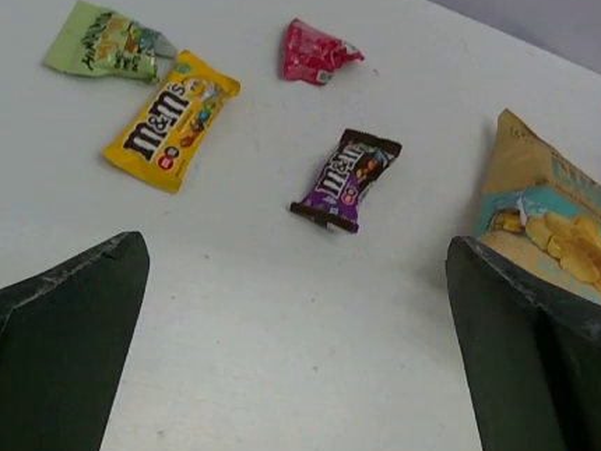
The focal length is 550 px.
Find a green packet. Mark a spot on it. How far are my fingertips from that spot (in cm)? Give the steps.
Where the fingertips would meet: at (293, 247), depth ≈ 14.9 cm
Green packet: at (101, 43), depth ≈ 47.1 cm
Ahead = object depth - fingertip depth = 47.1 - 14.9 = 32.2 cm
Right of the fingertips ≈ -17.8 cm
Down from the fingertips ≈ -13.9 cm
Distance = √(ahead² + right² + down²) = √(32.2² + (-17.8)² + (-13.9)²) = 39.3 cm
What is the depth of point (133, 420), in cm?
35.9
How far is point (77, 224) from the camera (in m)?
0.40
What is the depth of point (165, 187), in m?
0.44
